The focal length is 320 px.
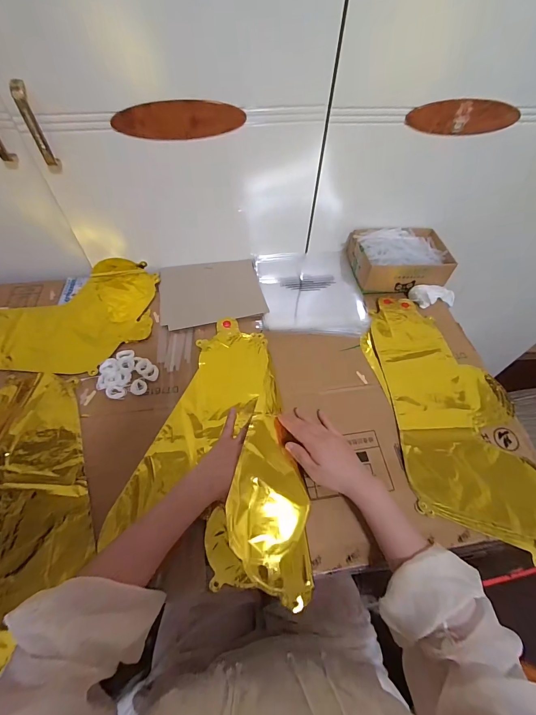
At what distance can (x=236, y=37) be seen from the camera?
1.833ft

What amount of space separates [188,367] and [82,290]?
310 millimetres

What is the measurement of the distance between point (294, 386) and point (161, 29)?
623 millimetres

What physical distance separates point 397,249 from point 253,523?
575 millimetres

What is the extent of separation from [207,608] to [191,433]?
273 mm

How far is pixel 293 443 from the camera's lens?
0.465 metres

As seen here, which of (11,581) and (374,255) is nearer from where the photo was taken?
(11,581)

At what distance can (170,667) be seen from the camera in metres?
0.457

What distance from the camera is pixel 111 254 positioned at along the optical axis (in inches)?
26.53

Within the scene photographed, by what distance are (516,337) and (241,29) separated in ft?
4.693

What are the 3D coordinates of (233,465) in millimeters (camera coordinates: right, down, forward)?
(-47, 148, 443)

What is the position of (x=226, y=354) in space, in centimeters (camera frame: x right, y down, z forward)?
(-7.4, -0.6, 57.8)

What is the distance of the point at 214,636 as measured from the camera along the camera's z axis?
0.485 metres

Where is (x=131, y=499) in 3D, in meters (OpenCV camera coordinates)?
(-0.189, 0.197, 0.449)

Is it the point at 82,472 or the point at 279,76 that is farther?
the point at 279,76

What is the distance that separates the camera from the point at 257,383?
550 millimetres

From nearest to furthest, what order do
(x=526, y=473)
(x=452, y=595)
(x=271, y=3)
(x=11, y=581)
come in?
1. (x=452, y=595)
2. (x=11, y=581)
3. (x=526, y=473)
4. (x=271, y=3)

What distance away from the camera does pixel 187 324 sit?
629mm

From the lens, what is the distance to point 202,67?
56.2 cm

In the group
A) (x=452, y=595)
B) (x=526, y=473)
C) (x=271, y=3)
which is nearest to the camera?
(x=452, y=595)

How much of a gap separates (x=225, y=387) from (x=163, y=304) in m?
0.232

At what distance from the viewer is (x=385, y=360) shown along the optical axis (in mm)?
588

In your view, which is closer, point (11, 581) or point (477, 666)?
point (477, 666)
